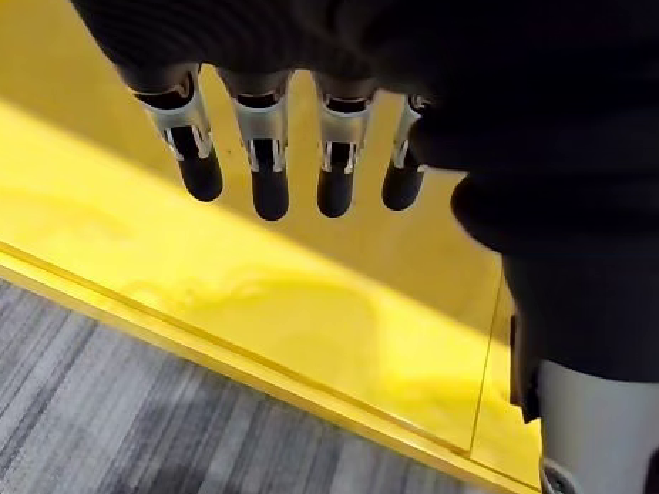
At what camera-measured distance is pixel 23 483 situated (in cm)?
47.7

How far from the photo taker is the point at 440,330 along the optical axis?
0.427 meters

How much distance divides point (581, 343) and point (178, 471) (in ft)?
1.852

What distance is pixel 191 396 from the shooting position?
55.7 centimetres

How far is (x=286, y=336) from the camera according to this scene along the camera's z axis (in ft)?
1.269

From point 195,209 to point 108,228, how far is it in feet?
0.241

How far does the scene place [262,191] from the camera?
0.177 meters

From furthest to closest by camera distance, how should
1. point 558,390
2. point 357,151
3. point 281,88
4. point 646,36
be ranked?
point 357,151 → point 281,88 → point 558,390 → point 646,36

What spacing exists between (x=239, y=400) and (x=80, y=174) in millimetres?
333

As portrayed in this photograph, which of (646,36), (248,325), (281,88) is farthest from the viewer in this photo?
(248,325)

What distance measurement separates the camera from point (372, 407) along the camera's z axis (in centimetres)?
37.9

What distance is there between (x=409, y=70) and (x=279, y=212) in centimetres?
13.1

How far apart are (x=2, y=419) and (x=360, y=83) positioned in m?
0.595

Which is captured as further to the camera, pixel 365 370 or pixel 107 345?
pixel 107 345

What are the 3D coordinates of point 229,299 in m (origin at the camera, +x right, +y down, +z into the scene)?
(-0.090, 0.048, 0.388)

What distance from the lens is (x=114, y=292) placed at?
1.220 ft

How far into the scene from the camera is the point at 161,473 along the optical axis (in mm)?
514

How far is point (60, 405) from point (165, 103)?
0.536m

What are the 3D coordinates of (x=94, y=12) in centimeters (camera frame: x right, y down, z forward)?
(-4.0, -4.0, 7.7)

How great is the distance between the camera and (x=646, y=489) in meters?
0.083

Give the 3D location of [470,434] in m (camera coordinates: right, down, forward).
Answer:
(0.132, 0.177, 0.391)

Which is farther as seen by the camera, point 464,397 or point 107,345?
point 107,345
